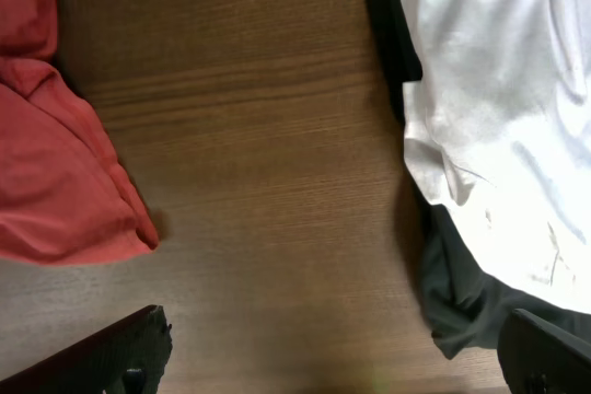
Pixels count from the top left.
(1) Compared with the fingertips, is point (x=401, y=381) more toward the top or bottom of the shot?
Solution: Point (x=401, y=381) is nearer the bottom of the shot than the fingertips.
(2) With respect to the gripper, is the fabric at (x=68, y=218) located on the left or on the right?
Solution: Left, I think.
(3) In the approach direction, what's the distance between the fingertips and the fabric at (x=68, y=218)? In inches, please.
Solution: Roughly 8.0 in.
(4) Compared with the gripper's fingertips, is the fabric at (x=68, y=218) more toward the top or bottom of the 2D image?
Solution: The fabric at (x=68, y=218) is closer to the top edge than the gripper's fingertips.
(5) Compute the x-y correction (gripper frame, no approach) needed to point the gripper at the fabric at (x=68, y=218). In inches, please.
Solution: It's 9.4 in left and 3.0 in down in the gripper's frame.
